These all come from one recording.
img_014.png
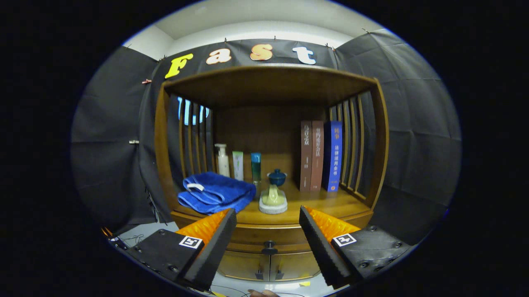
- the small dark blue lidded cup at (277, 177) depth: 46.8 cm
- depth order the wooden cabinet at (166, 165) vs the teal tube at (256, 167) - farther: the teal tube
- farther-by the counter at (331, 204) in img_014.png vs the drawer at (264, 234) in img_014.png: 8.3 cm
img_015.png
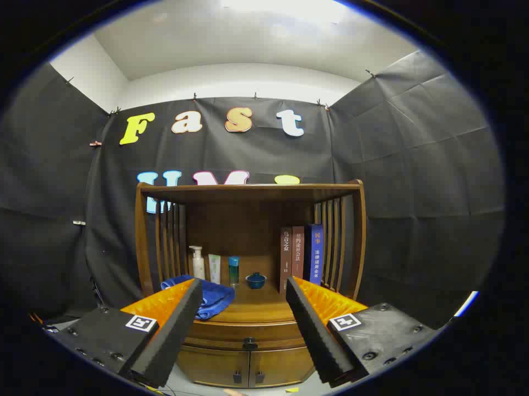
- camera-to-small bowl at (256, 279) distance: 55.6 cm
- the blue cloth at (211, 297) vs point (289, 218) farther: point (289, 218)
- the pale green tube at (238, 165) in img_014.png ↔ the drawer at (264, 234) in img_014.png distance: 31.8 cm
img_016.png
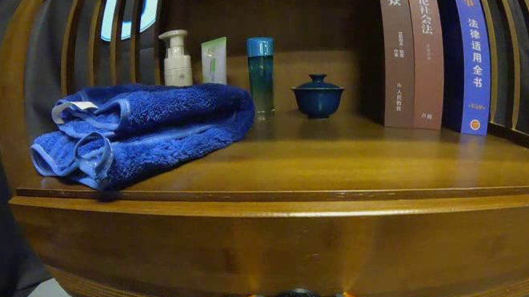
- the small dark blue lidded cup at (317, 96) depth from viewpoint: 32.2 cm
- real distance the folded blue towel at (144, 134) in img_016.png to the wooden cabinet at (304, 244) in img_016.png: 13.3 cm
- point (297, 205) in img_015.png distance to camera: 72.7 cm
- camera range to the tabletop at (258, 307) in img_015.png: 41.9 cm
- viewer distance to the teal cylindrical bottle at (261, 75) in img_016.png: 36.1 cm
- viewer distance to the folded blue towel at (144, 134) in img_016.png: 16.7 cm
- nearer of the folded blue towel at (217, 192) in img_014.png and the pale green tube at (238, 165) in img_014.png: the folded blue towel
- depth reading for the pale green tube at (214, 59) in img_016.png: 36.0 cm
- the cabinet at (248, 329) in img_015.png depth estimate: 30.5 cm
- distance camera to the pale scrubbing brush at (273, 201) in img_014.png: 30.8 cm
